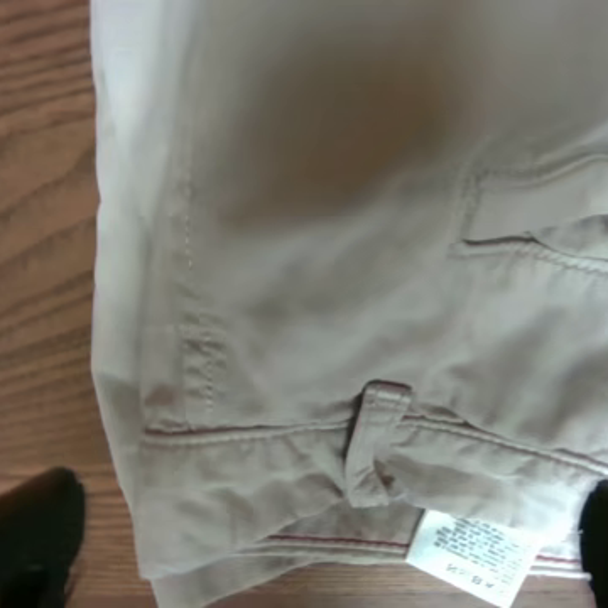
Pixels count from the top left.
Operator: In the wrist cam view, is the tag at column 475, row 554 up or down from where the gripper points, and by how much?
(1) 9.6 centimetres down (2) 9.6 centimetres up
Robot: 1
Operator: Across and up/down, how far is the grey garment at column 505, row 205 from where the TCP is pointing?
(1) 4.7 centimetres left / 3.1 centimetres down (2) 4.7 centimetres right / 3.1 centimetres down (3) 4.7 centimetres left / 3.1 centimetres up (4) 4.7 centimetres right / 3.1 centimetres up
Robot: 4
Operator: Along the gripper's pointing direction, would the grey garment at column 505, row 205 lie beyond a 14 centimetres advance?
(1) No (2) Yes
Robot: 1
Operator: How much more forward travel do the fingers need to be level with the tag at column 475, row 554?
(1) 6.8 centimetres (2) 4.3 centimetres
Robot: 1
